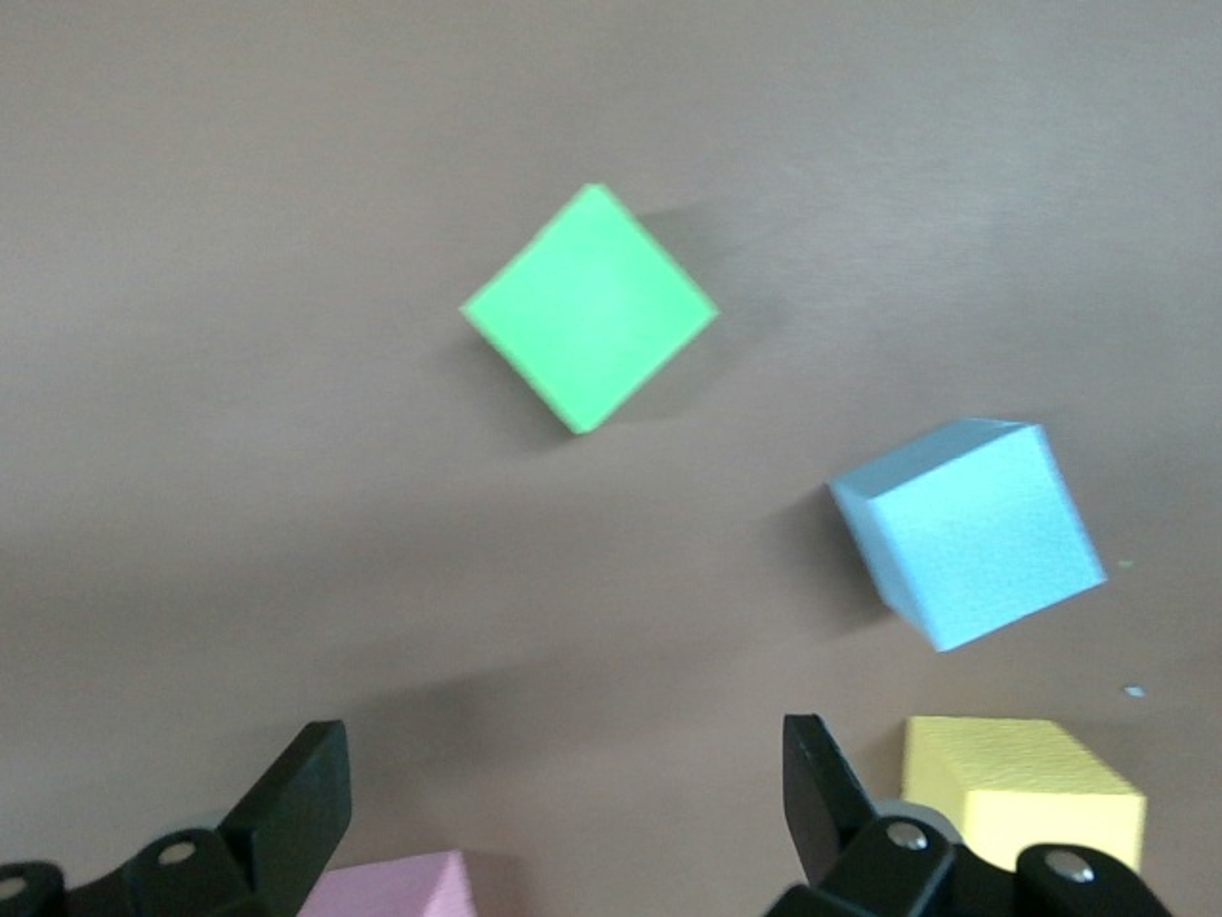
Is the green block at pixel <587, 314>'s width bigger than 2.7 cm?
yes
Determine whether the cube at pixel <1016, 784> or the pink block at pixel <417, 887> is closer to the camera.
cube
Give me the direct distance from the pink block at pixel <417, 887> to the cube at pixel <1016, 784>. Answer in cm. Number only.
24.1
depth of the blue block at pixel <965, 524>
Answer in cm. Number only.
24.9
